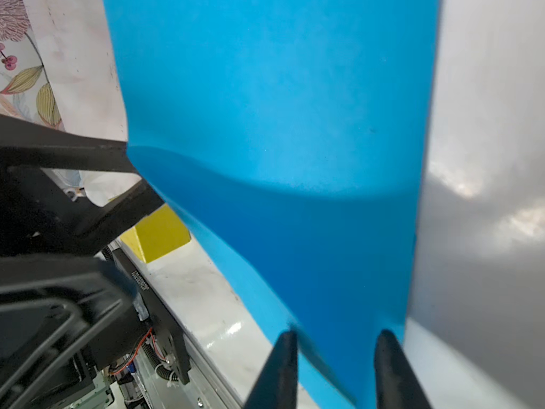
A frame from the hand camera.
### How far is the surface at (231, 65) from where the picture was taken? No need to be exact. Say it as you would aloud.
Eighty-five millimetres

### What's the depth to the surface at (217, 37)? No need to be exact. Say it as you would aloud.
Eighty-four millimetres

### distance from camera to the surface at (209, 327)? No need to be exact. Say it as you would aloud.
Two hundred ninety-one millimetres

